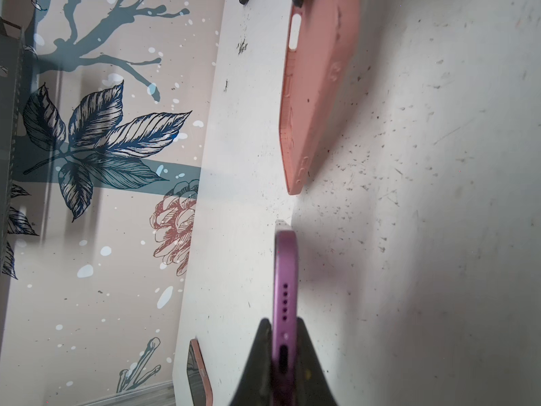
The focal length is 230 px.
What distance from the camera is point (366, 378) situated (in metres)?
0.148

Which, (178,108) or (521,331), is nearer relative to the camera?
(521,331)

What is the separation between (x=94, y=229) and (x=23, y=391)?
0.380 meters

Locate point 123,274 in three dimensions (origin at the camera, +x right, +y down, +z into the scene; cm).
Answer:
(-39.0, 17.8, 63.5)

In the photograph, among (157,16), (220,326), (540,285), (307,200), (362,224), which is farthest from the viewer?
(157,16)

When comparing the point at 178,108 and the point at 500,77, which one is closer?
the point at 500,77

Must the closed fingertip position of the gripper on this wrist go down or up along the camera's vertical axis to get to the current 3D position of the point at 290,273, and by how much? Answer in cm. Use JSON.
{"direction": "up", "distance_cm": 2.8}

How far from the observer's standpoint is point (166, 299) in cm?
69.0

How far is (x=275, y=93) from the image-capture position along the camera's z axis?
0.305m

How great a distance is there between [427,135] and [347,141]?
0.062m

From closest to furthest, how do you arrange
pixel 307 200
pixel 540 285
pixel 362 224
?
pixel 540 285 → pixel 362 224 → pixel 307 200

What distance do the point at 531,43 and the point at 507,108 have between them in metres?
0.026

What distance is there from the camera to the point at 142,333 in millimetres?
677

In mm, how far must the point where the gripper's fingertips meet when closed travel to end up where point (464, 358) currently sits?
91

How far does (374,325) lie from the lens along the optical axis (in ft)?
0.480

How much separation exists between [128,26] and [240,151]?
1.488 feet

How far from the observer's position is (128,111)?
58.6 cm

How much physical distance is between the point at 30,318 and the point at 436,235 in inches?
32.24

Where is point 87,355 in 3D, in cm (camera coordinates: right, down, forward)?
(-47.4, 36.9, 62.5)

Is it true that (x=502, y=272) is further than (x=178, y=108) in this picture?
No

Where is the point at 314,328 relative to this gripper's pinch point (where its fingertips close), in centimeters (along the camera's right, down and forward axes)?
(3.5, 5.0, 9.9)

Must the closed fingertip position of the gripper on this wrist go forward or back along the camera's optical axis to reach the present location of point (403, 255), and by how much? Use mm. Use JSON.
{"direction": "forward", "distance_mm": 39}

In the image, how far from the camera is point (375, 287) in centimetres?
14.8

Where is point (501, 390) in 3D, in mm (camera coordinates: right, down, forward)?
(98, 74, 94)

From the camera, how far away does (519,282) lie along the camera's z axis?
0.091 meters

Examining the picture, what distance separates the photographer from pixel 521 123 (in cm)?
9.4

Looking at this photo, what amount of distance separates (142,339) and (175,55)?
0.738 metres
